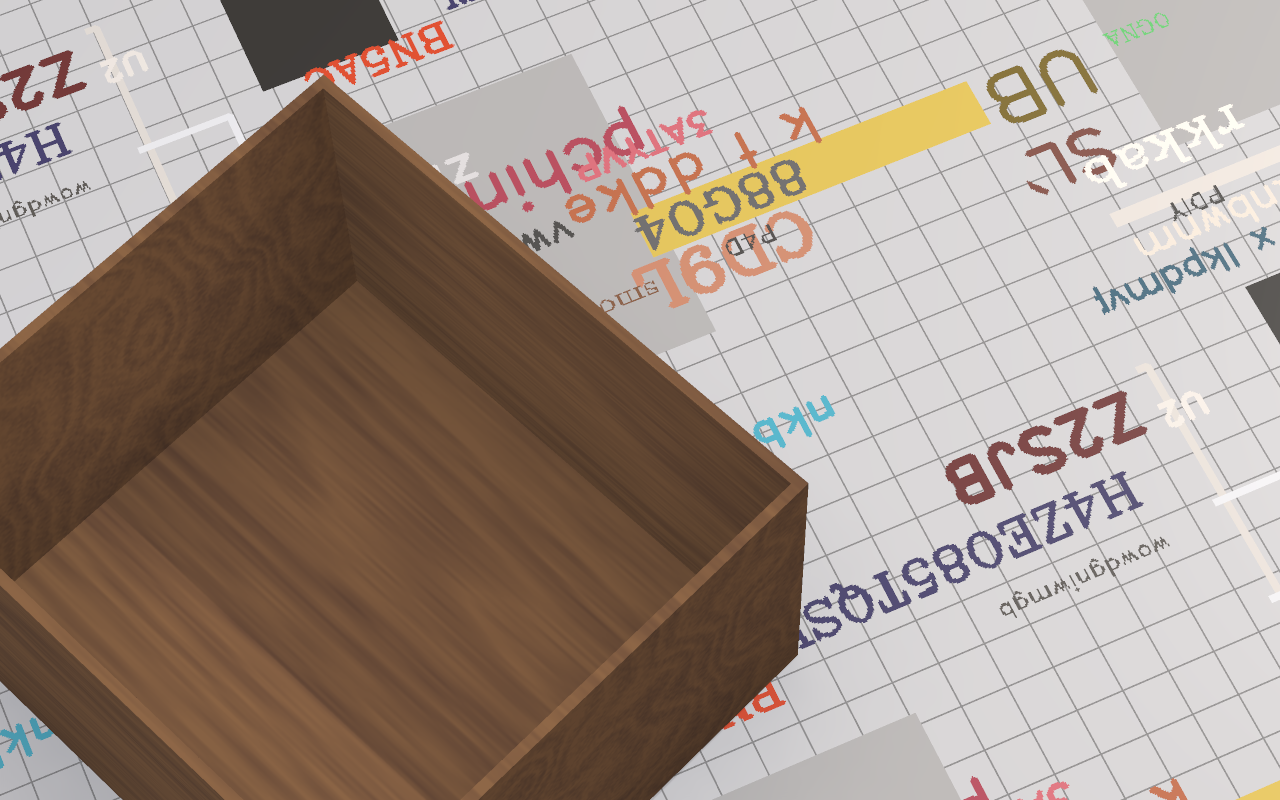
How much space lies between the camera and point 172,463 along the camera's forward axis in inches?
30.05

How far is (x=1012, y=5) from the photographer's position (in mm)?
818

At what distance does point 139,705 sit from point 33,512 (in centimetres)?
9.8

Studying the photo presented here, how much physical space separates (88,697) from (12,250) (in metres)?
0.15

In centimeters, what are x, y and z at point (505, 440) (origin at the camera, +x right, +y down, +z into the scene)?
(-2.9, 0.9, 76.5)

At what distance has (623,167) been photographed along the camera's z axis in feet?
2.62

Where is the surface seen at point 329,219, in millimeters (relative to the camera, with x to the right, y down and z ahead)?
(-66, -39, 753)

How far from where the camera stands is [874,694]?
739 mm

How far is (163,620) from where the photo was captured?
0.75m

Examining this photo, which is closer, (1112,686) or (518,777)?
(518,777)

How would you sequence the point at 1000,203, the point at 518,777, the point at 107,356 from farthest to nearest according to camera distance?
the point at 1000,203 → the point at 107,356 → the point at 518,777

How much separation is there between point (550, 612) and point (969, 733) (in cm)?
9.2

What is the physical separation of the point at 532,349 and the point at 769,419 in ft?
0.22

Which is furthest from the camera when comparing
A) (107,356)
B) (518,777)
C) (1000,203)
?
(1000,203)

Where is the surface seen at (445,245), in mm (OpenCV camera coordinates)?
(-40, -32, 724)

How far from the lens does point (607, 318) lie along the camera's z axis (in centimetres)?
68.8

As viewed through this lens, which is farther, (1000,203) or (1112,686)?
(1000,203)

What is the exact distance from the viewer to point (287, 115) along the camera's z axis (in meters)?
0.71

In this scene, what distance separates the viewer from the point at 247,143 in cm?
70.7

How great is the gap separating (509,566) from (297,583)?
0.149ft

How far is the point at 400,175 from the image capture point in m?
0.71

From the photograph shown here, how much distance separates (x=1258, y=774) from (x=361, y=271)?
0.729 ft

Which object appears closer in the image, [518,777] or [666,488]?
[518,777]
